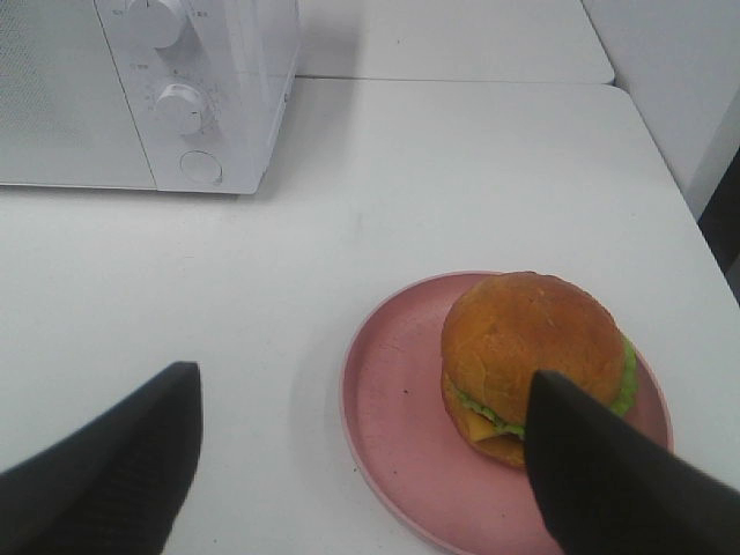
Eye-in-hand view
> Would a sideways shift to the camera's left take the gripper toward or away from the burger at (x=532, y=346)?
Away from.
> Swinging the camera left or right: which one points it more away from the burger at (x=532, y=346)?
Left.
